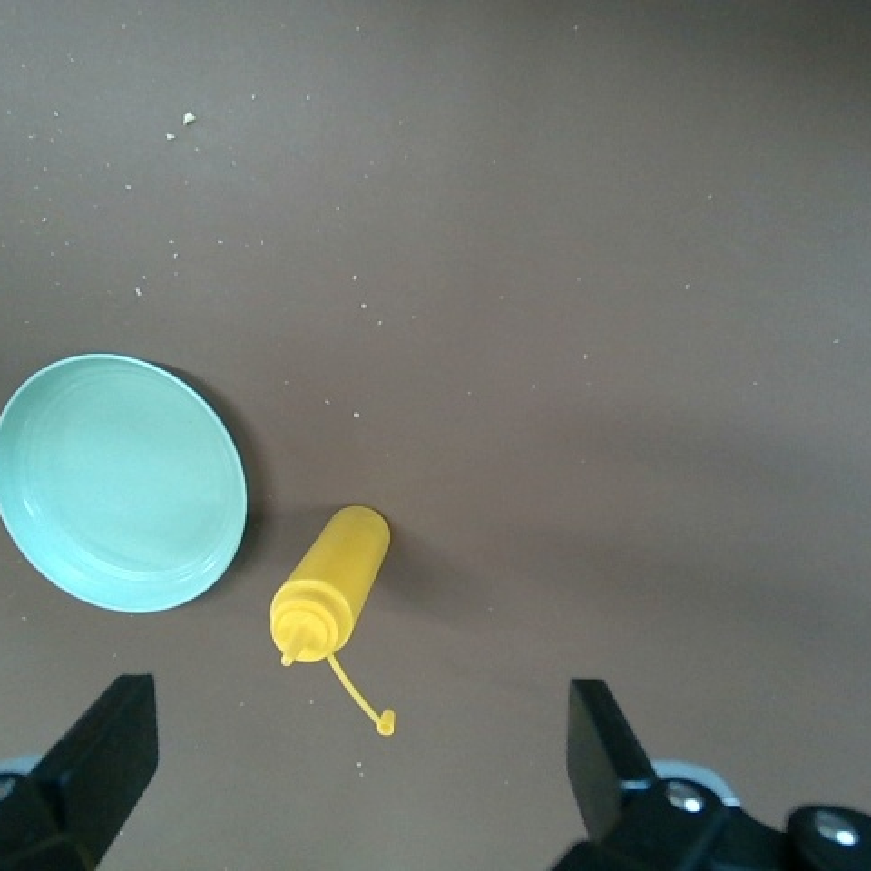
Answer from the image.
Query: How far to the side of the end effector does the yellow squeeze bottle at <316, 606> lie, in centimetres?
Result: Left: 4.2 cm.
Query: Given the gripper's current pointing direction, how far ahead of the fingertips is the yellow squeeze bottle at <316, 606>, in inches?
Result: 8.5 in.
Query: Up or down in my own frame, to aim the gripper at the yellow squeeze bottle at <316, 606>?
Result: Down.
